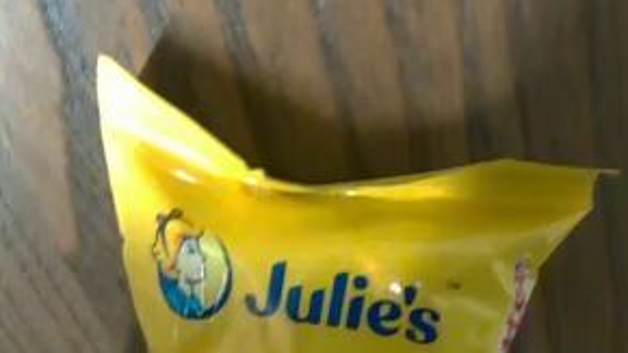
camera to the surface at <440, 163> distance pls
Answer in a sentence. From the lens, the surface at <440, 163> is about 11.1 centimetres away.
Estimate the real-world distance between the surface at <499, 70> and the surface at <24, 131>. Answer in a sentence. The distance separating the surface at <499, 70> and the surface at <24, 131> is roughly 6.9 centimetres.
Please identify which of the surface at <499, 70> and the surface at <572, 338> is nearest the camera. Answer in a sentence. Measured from the camera, the closer of the surface at <499, 70> and the surface at <572, 338> is the surface at <499, 70>.
What depth would a depth sensor at the camera report for the surface at <24, 131>? Answer in a sentence. Relative to the camera, the surface at <24, 131> sits at a depth of 9.9 centimetres.
